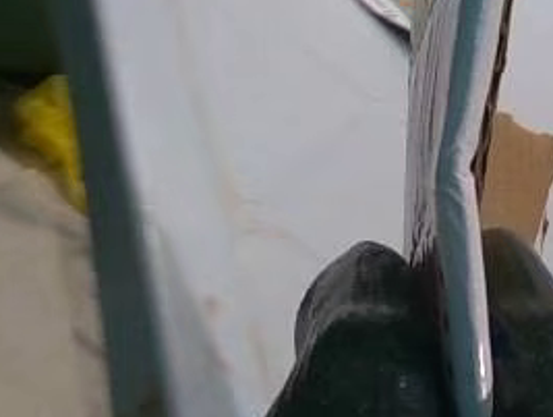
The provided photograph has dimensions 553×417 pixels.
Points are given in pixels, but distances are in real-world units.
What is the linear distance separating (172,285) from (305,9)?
19.2cm

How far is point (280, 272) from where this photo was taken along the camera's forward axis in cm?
27.5

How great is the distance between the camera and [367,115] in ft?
1.188

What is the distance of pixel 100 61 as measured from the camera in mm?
307

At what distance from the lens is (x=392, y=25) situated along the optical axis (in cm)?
42.7

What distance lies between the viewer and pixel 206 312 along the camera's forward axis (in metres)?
0.252

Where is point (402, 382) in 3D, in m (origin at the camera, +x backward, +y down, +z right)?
(-0.064, 0.013, 0.010)

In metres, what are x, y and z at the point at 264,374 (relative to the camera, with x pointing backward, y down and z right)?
(-0.246, 0.049, -0.003)

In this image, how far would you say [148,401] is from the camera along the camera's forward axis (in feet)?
0.764

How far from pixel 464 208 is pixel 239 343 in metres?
0.185

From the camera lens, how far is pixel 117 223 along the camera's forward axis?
269 millimetres

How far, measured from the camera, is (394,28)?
428 mm

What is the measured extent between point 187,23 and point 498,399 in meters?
0.297

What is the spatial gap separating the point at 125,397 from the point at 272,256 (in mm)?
67

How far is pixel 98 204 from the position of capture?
283 millimetres

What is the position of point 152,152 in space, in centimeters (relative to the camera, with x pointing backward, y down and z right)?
(-28.3, -1.8, -4.1)

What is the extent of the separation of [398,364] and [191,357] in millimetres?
179
